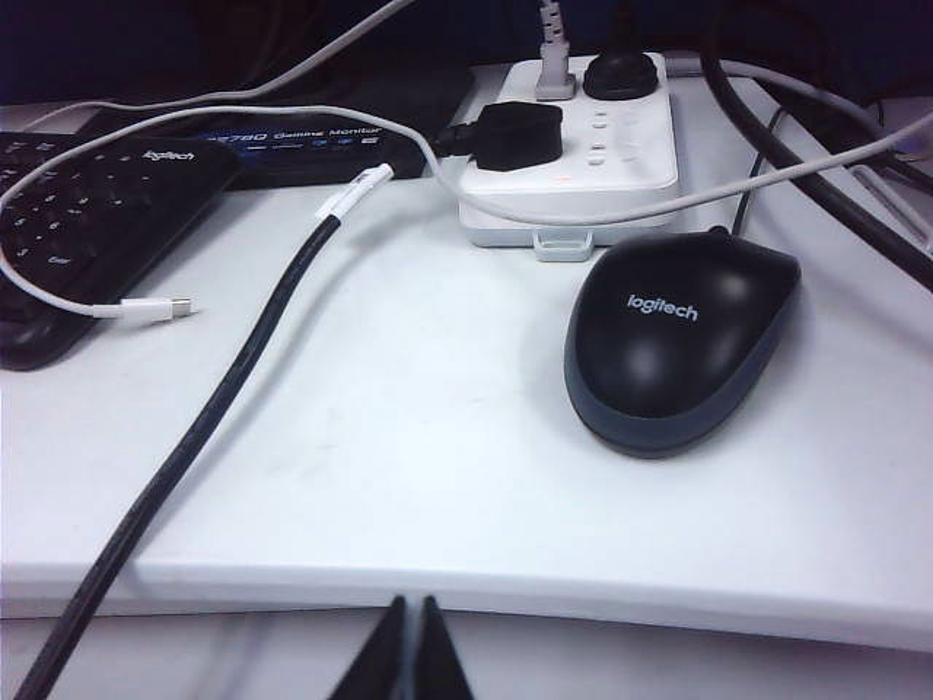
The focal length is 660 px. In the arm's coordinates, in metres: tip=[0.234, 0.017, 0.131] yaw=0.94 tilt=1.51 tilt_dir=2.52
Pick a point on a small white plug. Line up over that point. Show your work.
Small white plug: at (150, 306)
Going straight down, the gripper lands: below the picture
Gap right in the picture ≈ -0.128 m
Gap up in the picture ≈ 0.167 m
Picture right, in the arm's axes = (cos(yaw), sin(yaw)) = (cos(0.94), sin(0.94)) = (0.590, 0.808)
Picture up, in the arm's axes = (-sin(yaw), cos(yaw)) = (-0.808, 0.590)
Move = gap right * picture right + gap up * picture up = -0.128 * (0.590, 0.808) + 0.167 * (-0.808, 0.590) = (-0.210, -0.005) m
Target = tip + move = (0.234, 0.017) + (-0.210, -0.005) = (0.024, 0.012) m
Length of the move = sqrt((-0.210)^2 + (-0.005)^2) = 0.210 m
Lined up to begin with (within 0.02 m)? 0.210 >= 0.02, so no
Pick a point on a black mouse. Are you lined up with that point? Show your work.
Black mouse: at (678, 343)
Going straight down, the gripper lands: below the picture
Gap right in the picture ≈ 0.062 m
Gap up in the picture ≈ 0.098 m
Picture right, in the arm's axes = (cos(yaw), sin(yaw)) = (cos(0.94), sin(0.94)) = (0.590, 0.808)
Picture up, in the arm's axes = (-sin(yaw), cos(yaw)) = (-0.808, 0.590)
Move = gap right * picture right + gap up * picture up = 0.062 * (0.590, 0.808) + 0.098 * (-0.808, 0.590) = (-0.043, 0.108) m
Target = tip + move = (0.234, 0.017) + (-0.043, 0.108) = (0.191, 0.125) m
Length of the move = sqrt((-0.043)^2 + 0.108^2) = 0.116 m
Lined up (within 0.02 m)? 0.116 >= 0.02, so no
